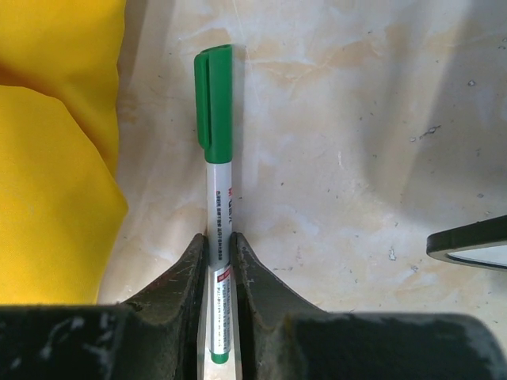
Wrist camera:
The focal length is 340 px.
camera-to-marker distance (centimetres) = 12
